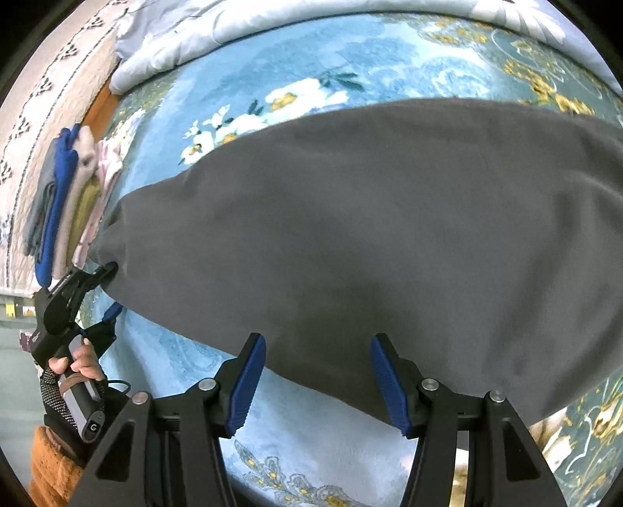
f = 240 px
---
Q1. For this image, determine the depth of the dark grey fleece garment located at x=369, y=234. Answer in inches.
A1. 6.0 in

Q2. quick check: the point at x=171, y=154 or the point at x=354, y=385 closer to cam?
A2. the point at x=354, y=385

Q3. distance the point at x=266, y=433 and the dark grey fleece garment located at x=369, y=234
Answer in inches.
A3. 7.1 in

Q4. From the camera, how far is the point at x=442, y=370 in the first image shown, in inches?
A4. 4.7 in

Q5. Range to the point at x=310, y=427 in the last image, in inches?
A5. 6.0 in

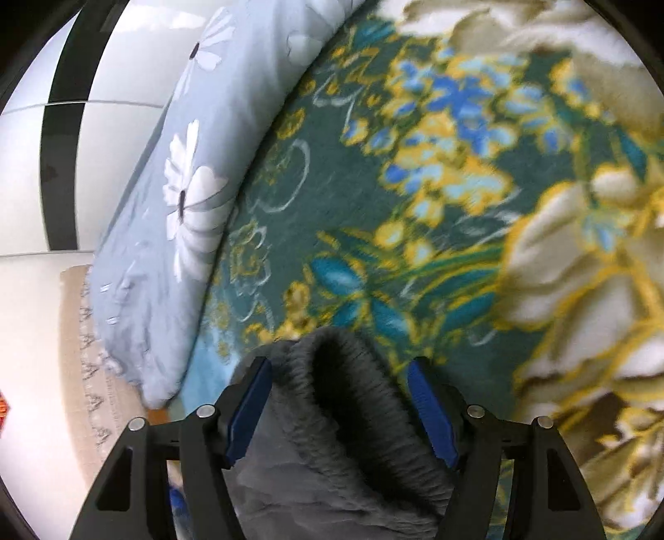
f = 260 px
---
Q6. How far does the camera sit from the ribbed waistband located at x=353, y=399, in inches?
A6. 4.8 in

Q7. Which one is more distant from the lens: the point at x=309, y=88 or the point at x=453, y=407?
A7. the point at x=309, y=88

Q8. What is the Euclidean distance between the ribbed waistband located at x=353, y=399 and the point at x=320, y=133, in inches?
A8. 6.4 in

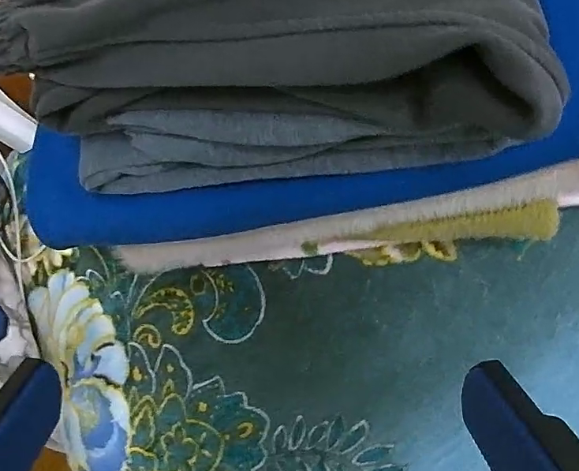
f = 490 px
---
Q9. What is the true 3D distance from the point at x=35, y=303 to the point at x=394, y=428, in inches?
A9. 14.5 in

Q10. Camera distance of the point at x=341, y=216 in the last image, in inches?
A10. 9.1 in

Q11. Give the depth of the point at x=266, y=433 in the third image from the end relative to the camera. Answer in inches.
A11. 6.7 in

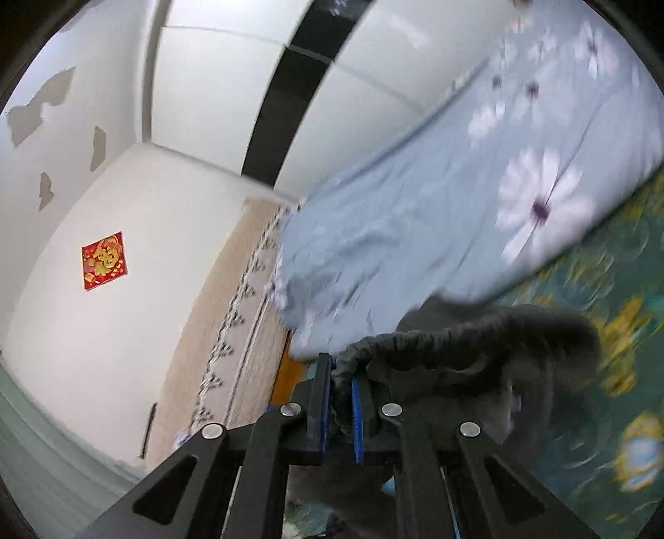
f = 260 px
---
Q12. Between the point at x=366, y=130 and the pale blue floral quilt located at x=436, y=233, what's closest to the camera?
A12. the pale blue floral quilt located at x=436, y=233

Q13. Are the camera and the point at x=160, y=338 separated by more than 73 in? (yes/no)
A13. no

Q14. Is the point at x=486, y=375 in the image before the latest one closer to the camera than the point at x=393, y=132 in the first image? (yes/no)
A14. yes

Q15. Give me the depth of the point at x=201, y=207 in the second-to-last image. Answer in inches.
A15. 9.5 in

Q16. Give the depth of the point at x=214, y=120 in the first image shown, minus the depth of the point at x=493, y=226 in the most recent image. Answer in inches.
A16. -3.2 in

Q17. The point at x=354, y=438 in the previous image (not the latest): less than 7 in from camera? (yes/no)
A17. no

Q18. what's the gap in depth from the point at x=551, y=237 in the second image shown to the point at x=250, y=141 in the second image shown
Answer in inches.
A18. 4.4 in

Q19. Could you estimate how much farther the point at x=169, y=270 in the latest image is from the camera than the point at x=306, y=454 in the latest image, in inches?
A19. 43.2 in

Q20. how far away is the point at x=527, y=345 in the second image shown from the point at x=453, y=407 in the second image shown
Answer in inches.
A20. 1.5 in

